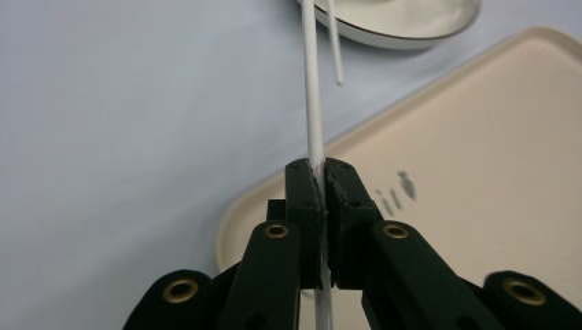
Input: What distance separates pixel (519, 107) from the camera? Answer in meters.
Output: 0.24 meters
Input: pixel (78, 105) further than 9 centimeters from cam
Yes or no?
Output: Yes
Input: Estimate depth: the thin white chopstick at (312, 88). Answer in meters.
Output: 0.11 meters
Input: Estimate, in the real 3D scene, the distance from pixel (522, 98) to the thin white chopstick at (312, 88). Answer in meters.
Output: 0.24 meters
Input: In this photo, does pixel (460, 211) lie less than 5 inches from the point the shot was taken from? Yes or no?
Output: No
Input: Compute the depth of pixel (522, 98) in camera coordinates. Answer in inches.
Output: 10 inches
